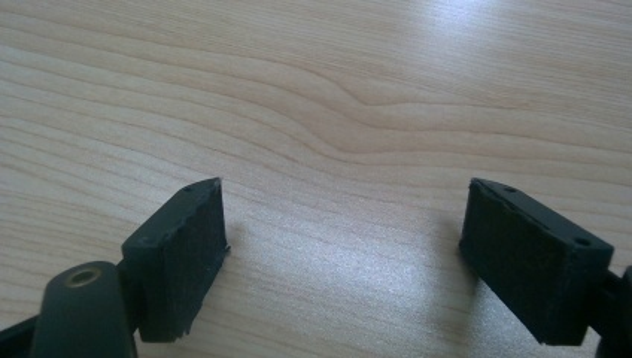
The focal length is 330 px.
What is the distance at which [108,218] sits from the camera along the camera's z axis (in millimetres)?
109

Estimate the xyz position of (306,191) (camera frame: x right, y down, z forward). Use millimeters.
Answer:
(-3, 5, 113)

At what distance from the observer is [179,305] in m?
0.062

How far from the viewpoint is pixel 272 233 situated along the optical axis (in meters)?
0.106

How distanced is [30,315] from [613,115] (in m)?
0.213

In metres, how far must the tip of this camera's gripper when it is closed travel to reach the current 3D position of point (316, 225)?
0.013

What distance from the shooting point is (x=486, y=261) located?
0.080 m

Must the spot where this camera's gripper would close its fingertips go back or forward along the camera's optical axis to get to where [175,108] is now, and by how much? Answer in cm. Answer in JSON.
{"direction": "forward", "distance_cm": 1.9}

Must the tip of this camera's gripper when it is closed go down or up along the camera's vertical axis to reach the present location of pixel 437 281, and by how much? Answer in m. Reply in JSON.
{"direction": "down", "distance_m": 0.025}

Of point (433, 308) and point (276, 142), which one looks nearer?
point (433, 308)

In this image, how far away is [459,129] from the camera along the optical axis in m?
0.126

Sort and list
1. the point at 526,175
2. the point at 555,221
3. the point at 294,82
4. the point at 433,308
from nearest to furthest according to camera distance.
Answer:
the point at 555,221, the point at 433,308, the point at 526,175, the point at 294,82

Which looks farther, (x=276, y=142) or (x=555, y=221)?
(x=276, y=142)

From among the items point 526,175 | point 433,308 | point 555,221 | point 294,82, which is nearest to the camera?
point 555,221

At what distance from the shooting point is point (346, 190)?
11.3cm

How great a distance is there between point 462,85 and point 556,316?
10.2cm

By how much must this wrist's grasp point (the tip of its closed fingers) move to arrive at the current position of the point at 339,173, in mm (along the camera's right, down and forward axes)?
(0, -8, 4)

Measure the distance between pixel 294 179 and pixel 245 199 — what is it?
18mm

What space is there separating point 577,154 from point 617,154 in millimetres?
15

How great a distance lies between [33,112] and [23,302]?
78 millimetres

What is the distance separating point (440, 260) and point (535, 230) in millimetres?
40

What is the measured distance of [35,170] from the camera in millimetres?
118

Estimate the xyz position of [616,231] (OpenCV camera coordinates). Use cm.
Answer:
(9.9, 1.8, 10.6)

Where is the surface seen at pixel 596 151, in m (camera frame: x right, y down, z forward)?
(0.106, -0.010, 0.121)

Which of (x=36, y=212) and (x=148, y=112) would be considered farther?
(x=148, y=112)

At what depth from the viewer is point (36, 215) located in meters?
0.109

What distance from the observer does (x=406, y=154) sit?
4.75 inches
